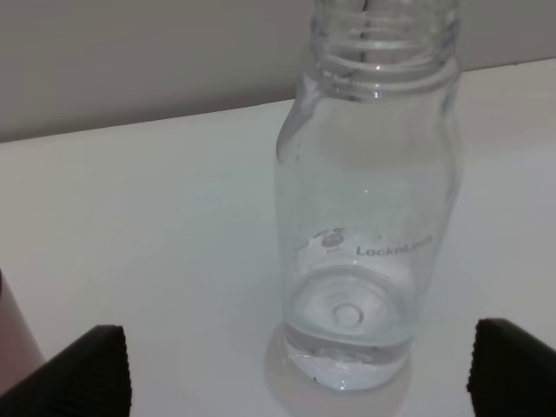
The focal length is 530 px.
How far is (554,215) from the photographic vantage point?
275mm

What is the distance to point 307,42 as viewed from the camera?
0.40 meters

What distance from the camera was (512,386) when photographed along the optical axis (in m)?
0.10

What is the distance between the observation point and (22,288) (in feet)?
0.80

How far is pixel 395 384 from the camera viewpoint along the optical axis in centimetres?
20.2

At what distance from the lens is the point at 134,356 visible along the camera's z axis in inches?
8.40

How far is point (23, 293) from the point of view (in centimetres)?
24.3
